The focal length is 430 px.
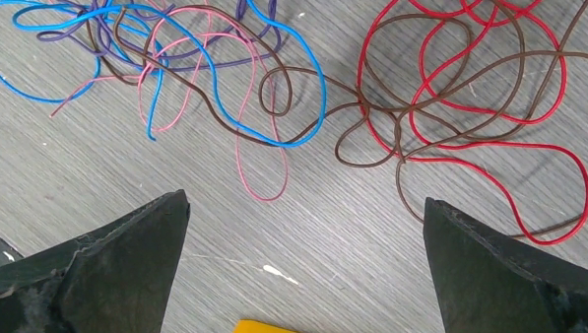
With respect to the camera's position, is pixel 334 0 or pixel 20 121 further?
pixel 20 121

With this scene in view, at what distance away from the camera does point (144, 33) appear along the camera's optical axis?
25.0 cm

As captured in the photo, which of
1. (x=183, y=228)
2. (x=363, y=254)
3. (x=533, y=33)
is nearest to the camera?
(x=183, y=228)

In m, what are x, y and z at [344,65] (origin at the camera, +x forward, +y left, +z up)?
(0.226, -0.027, 0.054)

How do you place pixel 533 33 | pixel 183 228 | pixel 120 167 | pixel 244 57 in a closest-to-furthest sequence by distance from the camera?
pixel 183 228 < pixel 533 33 < pixel 244 57 < pixel 120 167

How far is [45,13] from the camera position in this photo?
26.4 cm

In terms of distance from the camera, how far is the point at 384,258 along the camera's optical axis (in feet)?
0.858

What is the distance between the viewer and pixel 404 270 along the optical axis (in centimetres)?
26.1

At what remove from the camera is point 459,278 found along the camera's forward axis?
0.112m

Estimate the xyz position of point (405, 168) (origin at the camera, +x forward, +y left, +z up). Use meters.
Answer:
(0.237, -0.063, -0.001)

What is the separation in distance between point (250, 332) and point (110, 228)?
21.2 cm

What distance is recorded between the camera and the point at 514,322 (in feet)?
0.271

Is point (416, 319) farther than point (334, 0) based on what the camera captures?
Yes

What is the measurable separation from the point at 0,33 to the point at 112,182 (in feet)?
0.390

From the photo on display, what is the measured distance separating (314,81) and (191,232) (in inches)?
5.40

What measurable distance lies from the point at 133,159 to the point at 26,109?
0.277ft

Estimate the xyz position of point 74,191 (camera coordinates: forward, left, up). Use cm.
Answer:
(31.1, 15.7, -1.8)

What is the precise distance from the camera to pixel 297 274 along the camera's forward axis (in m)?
0.284

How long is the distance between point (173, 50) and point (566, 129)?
0.217 meters

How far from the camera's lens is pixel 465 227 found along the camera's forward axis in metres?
0.111

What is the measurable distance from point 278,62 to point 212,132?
7.2 centimetres

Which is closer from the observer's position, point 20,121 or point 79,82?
point 79,82

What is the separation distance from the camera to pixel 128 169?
29.1 centimetres
